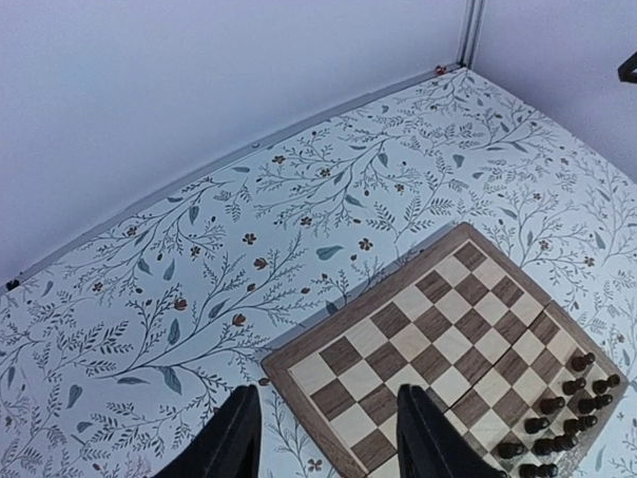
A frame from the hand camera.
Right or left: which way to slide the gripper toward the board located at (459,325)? Right
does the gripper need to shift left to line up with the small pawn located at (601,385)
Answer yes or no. No
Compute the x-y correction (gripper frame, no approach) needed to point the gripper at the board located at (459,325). Right: 13.0 centimeters, then down: 15.2 centimeters
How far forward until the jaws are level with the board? 19.4 centimeters
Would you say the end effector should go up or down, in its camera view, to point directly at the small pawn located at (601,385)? Down
